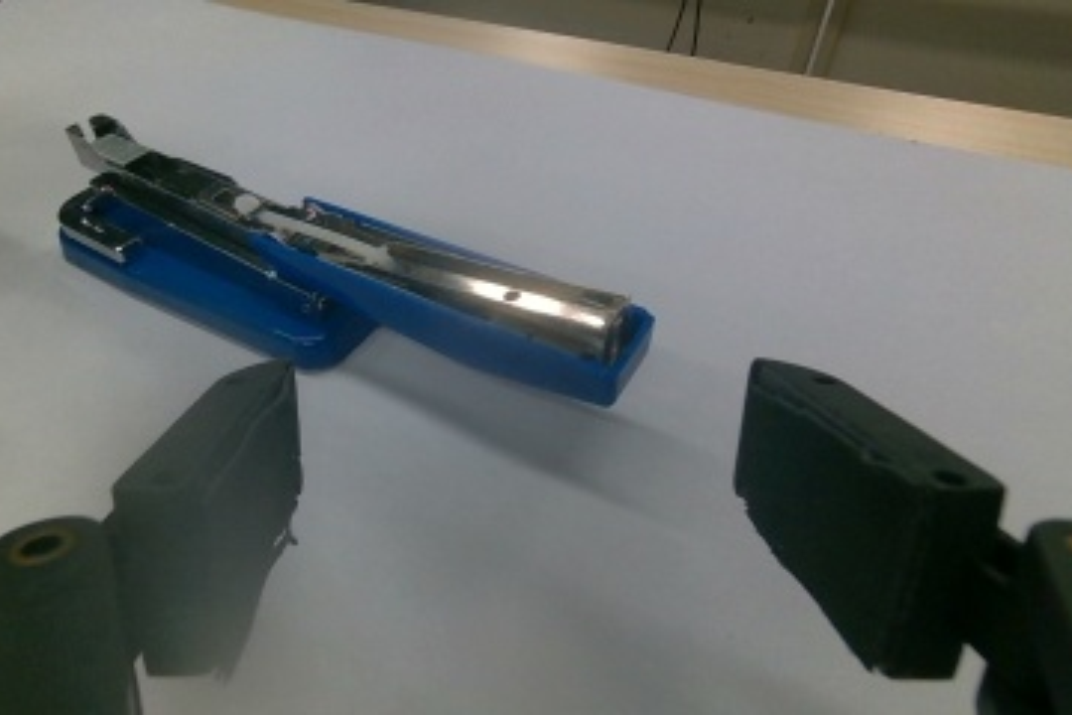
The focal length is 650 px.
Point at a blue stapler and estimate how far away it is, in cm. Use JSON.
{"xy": [293, 275], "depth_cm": 18.8}
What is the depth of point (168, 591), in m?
0.067
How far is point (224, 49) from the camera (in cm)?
38.0
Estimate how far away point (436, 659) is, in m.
0.134
